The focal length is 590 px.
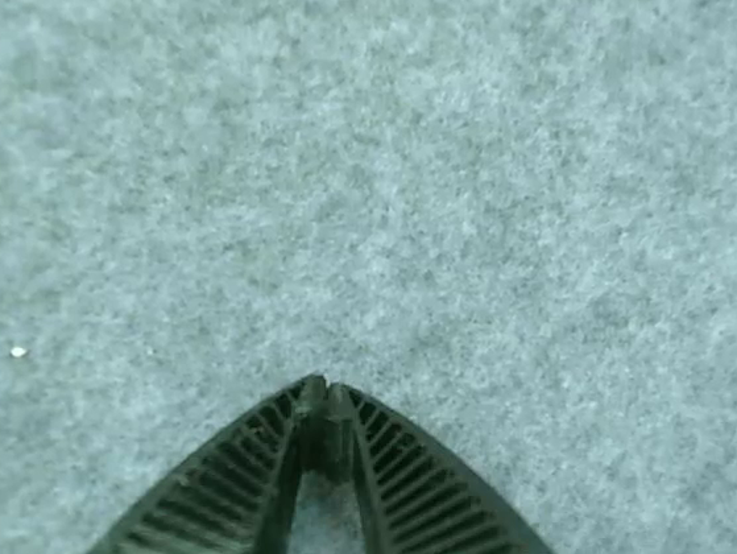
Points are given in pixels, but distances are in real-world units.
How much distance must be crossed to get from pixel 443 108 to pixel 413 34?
1.8 cm

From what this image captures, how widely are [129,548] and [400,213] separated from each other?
83mm

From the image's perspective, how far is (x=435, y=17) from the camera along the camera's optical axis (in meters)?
0.139

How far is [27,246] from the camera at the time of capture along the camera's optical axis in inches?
4.54

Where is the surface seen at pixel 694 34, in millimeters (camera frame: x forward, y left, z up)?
(154, -84, 63)

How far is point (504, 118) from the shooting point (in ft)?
0.461

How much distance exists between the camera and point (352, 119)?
0.132 meters

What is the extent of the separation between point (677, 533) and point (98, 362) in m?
0.139

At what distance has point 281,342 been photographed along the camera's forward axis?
125 mm

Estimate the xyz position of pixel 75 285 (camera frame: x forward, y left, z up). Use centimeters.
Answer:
(11.7, 5.7, -0.2)

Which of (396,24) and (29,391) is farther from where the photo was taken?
(396,24)

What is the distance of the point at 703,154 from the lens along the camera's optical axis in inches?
6.00

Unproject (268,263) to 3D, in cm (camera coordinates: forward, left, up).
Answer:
(12.5, 2.1, 0.3)

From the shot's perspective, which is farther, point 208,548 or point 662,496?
point 662,496

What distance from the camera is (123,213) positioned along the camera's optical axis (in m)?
0.120

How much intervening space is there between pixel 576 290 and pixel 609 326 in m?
0.012

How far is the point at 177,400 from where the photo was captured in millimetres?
119

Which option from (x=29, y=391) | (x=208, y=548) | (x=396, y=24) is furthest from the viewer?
(x=396, y=24)

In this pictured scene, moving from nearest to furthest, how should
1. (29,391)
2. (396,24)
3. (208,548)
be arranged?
(208,548), (29,391), (396,24)

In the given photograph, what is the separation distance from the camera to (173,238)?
0.398ft

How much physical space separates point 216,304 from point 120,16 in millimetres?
62

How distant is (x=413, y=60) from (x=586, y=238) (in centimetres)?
5.9

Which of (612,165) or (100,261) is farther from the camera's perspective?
(612,165)
